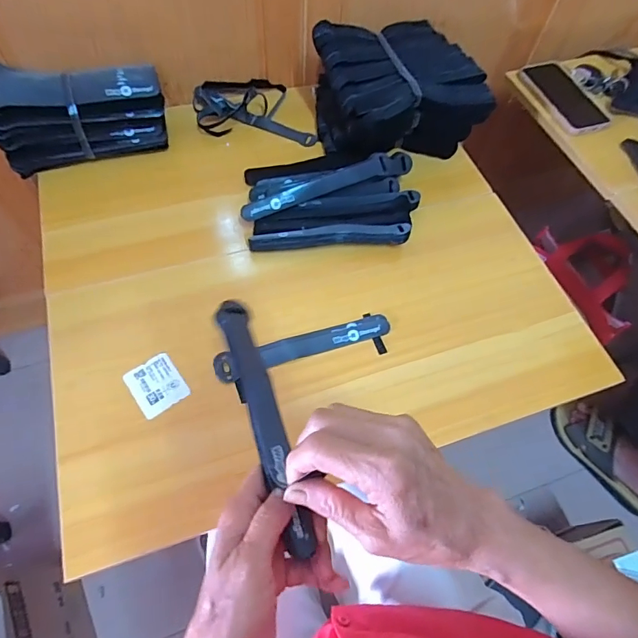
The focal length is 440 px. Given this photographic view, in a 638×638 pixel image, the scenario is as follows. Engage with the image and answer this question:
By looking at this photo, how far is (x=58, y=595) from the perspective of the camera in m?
0.710

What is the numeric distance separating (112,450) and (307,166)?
44.5 cm

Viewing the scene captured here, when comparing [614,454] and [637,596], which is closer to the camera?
[637,596]

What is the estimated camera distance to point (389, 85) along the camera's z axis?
0.570m

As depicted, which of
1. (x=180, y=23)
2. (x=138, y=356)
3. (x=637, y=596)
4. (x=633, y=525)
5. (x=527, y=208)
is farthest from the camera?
(x=527, y=208)

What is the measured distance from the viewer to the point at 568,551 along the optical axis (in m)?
0.274

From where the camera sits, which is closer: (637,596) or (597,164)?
(637,596)

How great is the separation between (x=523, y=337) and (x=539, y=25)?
618 mm

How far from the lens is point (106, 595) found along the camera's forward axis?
0.825m

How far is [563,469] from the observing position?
0.943 m

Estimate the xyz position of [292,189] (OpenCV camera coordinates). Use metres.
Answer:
(-0.034, -0.162, 0.551)

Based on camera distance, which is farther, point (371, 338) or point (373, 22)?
point (373, 22)

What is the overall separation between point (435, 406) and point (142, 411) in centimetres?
31.9

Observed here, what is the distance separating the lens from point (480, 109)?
589 mm

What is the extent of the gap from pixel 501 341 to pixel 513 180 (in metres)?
0.746

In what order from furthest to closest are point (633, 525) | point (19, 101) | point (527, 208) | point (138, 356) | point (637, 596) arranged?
point (527, 208) > point (633, 525) > point (19, 101) > point (138, 356) > point (637, 596)

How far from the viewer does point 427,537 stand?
23.0cm

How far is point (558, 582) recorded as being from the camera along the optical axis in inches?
10.10

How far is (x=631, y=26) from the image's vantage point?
875 millimetres

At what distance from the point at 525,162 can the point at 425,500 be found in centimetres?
104.5

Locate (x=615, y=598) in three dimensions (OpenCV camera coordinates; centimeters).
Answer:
(18.1, 17.0, 26.7)

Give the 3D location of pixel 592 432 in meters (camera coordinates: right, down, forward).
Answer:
(0.587, 0.244, 0.941)

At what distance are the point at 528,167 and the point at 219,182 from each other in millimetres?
792
